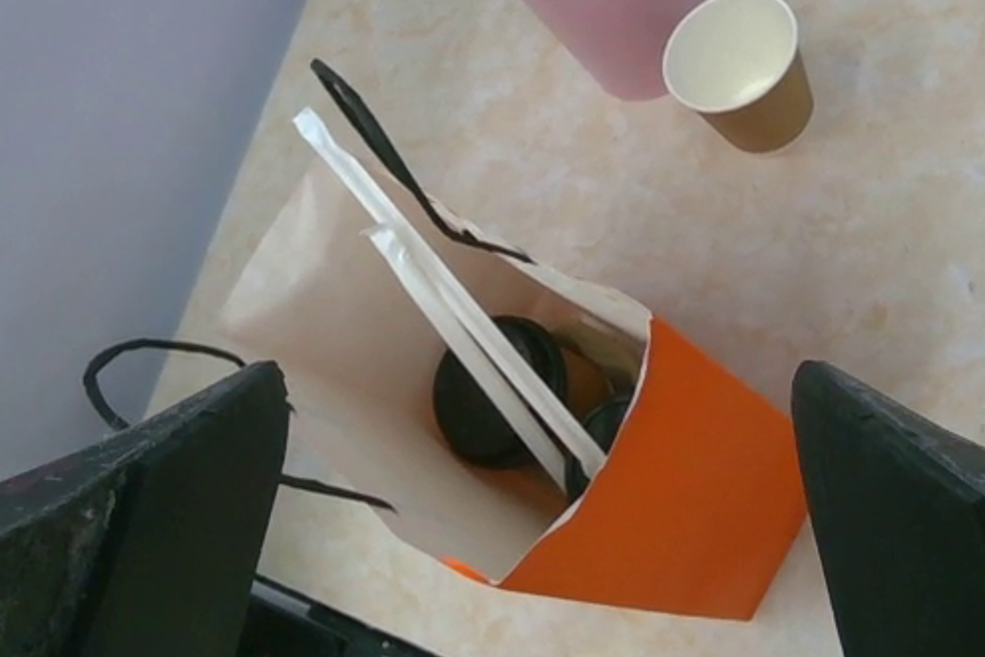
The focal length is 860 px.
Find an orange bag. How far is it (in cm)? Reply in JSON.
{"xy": [669, 540], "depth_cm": 37.1}
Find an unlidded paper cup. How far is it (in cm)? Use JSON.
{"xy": [733, 70], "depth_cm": 56.3}
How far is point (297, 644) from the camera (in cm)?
64.4
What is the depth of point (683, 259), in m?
0.611
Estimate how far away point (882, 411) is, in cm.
11.6
